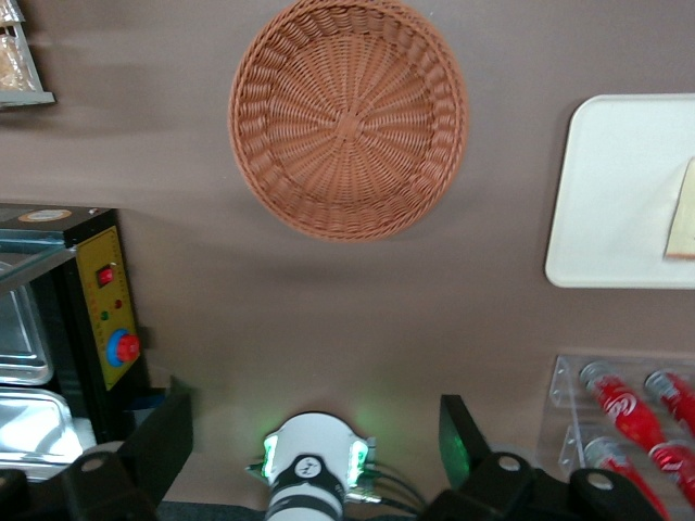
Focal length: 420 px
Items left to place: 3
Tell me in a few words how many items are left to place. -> 3 items
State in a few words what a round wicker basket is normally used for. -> Holding or serving items like bread
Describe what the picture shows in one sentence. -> A robot's gripper view looks down on a grey-brown surface with a round wicker basket, a white tray, red bottles in a clear holder, a black and yellow machine with a red button, and a white robot part with green lights.
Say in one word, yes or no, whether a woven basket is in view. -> Yes
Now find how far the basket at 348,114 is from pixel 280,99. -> 3.5 in.
